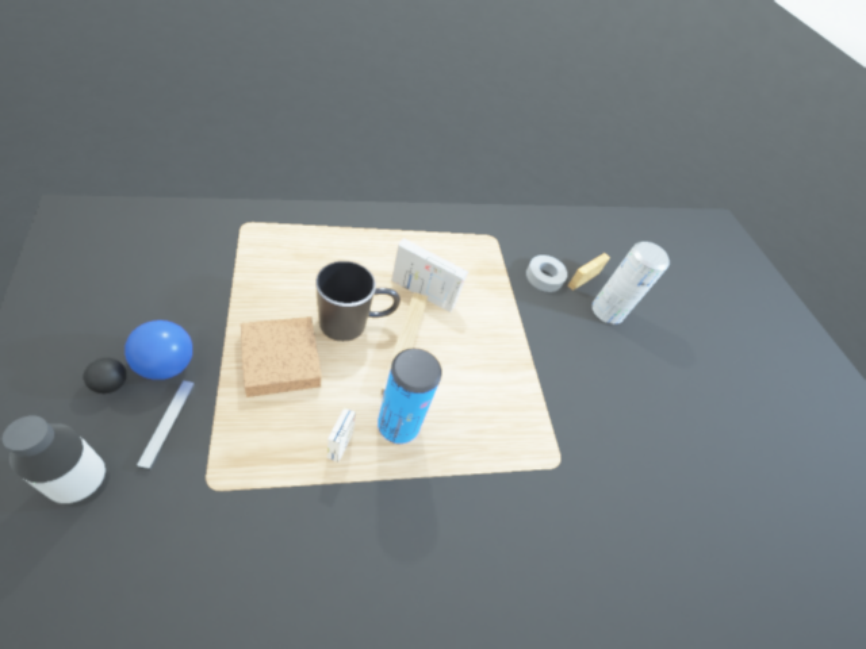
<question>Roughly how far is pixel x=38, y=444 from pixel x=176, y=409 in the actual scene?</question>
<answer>6 in</answer>
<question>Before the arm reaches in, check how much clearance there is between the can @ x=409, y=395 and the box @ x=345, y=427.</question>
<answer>1 in</answer>
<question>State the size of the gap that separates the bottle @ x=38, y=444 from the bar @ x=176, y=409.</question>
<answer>1 in</answer>
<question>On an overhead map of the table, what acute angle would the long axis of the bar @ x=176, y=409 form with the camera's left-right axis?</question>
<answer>81 deg</answer>
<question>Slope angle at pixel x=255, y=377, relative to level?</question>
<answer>1 deg</answer>
